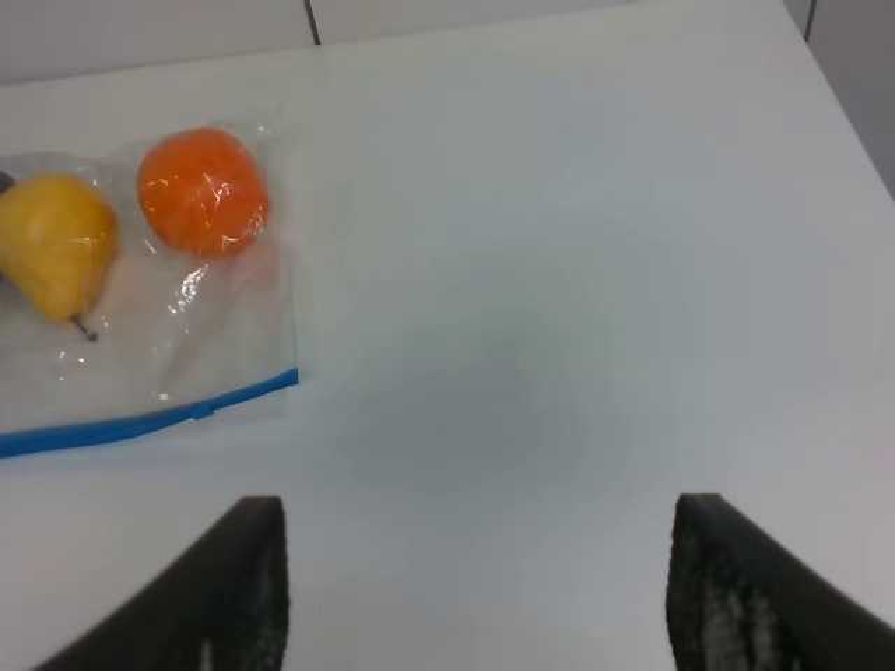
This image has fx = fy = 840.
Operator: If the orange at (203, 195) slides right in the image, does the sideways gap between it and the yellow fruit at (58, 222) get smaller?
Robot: no
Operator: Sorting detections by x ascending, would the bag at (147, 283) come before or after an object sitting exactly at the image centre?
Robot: before
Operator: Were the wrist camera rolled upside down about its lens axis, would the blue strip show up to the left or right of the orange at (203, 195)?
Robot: right
